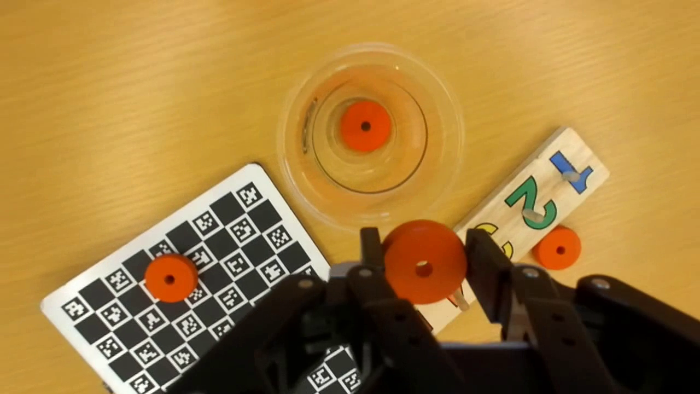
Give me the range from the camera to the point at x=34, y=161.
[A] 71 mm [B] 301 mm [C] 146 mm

B

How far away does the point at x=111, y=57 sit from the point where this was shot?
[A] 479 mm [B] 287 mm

B

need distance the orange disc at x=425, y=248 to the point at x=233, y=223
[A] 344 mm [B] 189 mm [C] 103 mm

B

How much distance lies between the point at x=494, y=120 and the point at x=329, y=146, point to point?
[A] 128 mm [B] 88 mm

A

